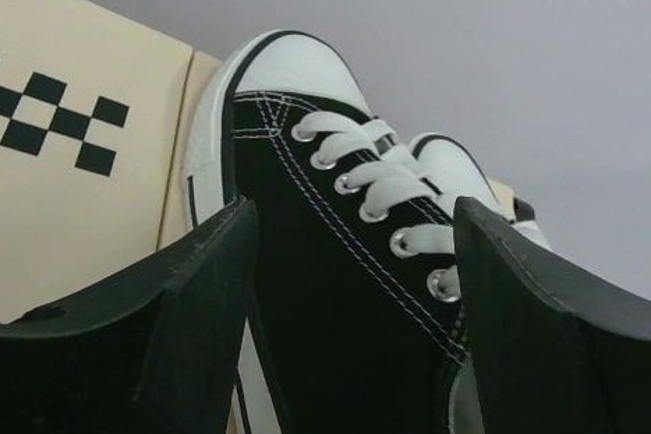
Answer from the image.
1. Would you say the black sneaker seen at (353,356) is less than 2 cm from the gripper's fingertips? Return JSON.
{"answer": false}
